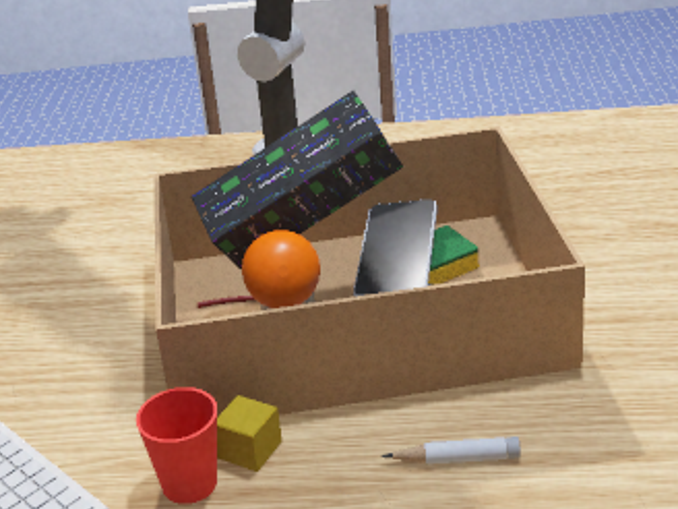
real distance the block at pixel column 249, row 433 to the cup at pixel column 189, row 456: 7 cm
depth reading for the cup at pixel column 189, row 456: 99 cm
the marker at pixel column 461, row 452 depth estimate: 104 cm
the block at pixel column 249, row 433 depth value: 104 cm
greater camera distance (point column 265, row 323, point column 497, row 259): point column 497, row 259
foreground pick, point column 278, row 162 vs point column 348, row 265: point column 278, row 162
